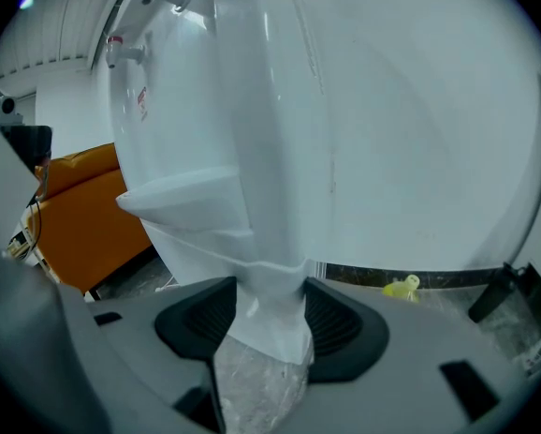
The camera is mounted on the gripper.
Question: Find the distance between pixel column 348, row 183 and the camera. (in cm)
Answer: About 30.0 cm.

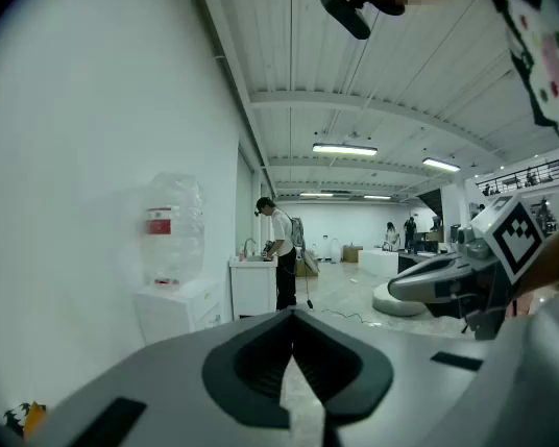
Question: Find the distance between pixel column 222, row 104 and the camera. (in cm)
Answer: About 136.5 cm.

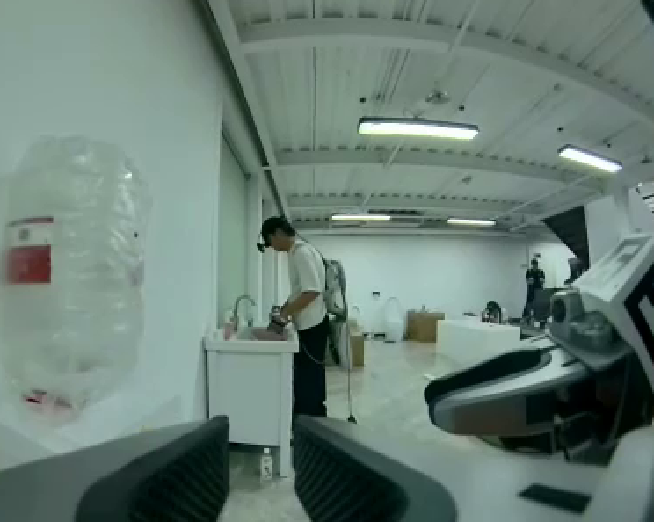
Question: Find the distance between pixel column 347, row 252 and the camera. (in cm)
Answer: About 494.4 cm.

